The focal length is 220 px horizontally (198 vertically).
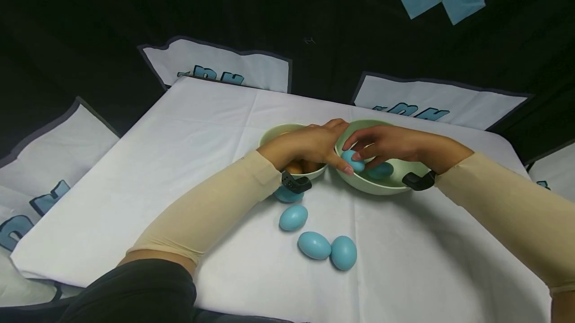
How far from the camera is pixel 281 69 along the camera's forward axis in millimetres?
602

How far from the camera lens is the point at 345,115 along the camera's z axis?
2.095ft

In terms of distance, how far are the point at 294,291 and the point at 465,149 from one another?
1.183 ft

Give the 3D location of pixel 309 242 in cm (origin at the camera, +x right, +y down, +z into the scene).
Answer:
(2.7, 15.8, 37.6)

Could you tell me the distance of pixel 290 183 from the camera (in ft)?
1.203

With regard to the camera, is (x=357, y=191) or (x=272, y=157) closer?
(x=272, y=157)

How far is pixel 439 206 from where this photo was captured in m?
0.463

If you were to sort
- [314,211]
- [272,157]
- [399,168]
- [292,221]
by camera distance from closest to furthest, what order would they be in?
[272,157], [292,221], [314,211], [399,168]

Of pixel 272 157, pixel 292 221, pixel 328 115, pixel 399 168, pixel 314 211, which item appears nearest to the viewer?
pixel 272 157

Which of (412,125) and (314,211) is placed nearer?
(314,211)

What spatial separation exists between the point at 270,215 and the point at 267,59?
0.451m

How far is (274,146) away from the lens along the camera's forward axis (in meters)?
0.352

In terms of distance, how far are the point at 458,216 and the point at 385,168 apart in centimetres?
18.5

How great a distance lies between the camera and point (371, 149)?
0.404m

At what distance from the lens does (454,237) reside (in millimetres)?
427

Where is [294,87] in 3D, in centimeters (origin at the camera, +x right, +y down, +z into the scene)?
(0.2, -24.2, 64.1)

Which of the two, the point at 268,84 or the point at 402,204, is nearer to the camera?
the point at 402,204

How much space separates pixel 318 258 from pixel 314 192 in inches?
5.62

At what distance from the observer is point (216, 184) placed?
1.081 ft

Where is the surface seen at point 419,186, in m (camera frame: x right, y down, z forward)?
(0.219, 0.050, 0.380)

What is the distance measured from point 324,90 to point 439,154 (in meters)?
0.386

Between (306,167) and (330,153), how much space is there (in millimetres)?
67

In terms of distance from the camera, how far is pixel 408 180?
39.4cm
